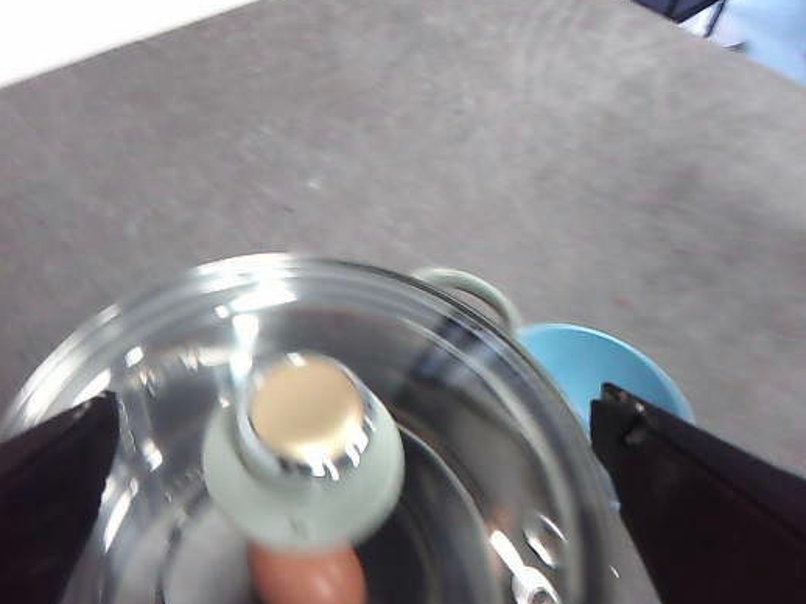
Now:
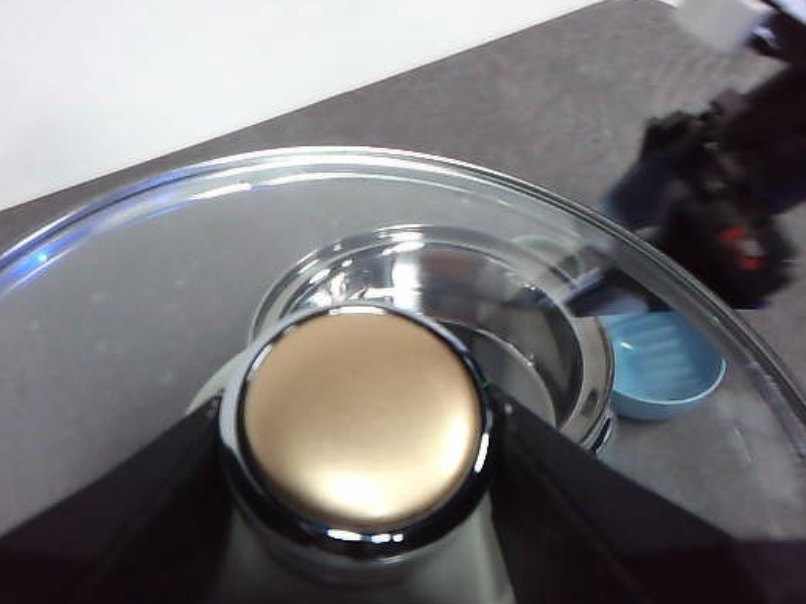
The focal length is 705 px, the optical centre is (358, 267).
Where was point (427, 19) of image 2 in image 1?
out of view
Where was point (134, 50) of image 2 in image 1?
out of view
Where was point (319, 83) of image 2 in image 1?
[95, 29]
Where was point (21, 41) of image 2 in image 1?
out of view
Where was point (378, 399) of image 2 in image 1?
moved
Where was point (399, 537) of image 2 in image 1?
moved
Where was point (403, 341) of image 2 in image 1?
moved
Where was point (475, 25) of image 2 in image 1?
out of view
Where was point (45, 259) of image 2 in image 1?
out of view
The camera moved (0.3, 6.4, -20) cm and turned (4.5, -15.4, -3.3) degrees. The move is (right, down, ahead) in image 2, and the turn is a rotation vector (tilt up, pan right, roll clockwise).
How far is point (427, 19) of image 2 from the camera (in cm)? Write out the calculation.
Match in image 1: out of view, so can't triangulate
Depth ≈ 98.1 cm
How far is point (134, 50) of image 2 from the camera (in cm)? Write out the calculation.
Match in image 1: out of view, so can't triangulate
Depth ≈ 79.1 cm
